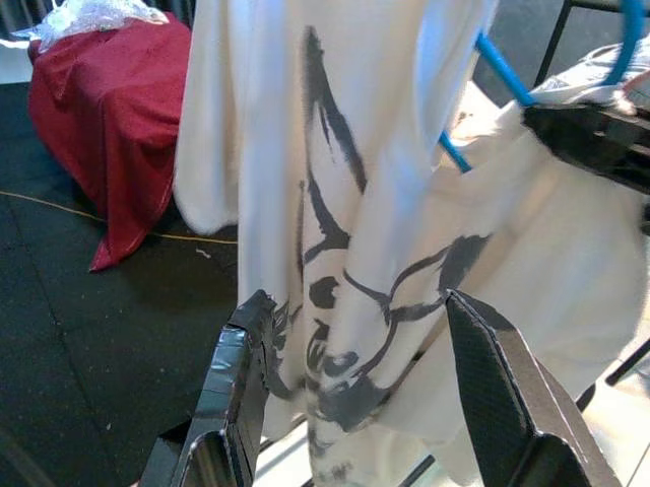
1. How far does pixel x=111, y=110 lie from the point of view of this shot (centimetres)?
89.6
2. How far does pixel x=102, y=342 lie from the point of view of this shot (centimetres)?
90.6
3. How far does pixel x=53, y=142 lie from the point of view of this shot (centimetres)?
105.0
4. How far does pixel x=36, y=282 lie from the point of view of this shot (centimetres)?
102.3
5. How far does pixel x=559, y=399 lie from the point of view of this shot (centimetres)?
7.2
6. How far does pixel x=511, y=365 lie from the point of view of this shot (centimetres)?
7.7
